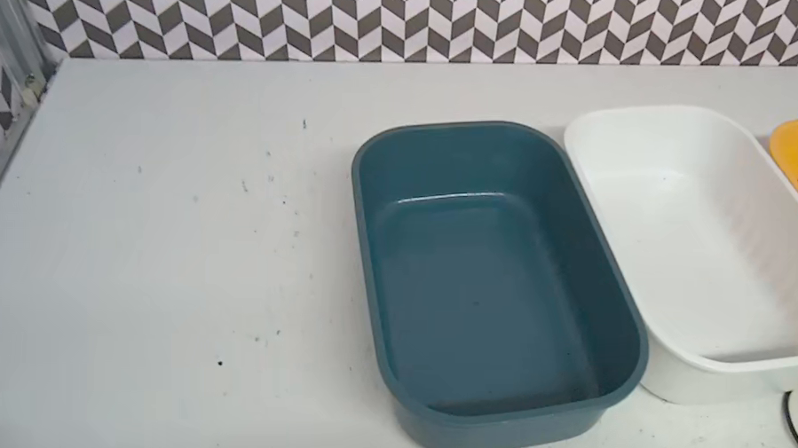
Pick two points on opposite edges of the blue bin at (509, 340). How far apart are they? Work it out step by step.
Actual size ≈ 16.9 cm
Edge pixels: (368, 303), (614, 260)
Apparent size = √((614 − 368)² + (303 − 260)²) = 250 px
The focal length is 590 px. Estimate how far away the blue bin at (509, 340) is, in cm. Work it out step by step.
Distance from the camera = focal length × actual size / apparent size = 590 × 16.9 / 250 = 39.9 cm
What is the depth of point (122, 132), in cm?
53.9
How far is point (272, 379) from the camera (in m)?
0.39
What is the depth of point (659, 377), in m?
0.39
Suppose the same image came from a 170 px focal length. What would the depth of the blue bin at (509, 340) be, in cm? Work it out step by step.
Distance from the camera = focal length × actual size / apparent size = 170 × 16.9 / 250 = 11.5 cm
